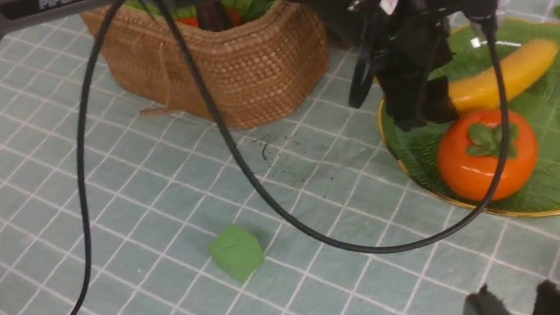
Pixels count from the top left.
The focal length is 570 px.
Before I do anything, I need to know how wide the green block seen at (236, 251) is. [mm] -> Somewhere near 47 mm.
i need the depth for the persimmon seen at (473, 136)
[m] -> About 0.483 m from the camera.
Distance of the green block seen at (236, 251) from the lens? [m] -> The green block seen at (236, 251) sits about 0.517 m away.
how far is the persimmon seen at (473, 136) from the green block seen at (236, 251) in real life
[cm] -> 23.0 cm
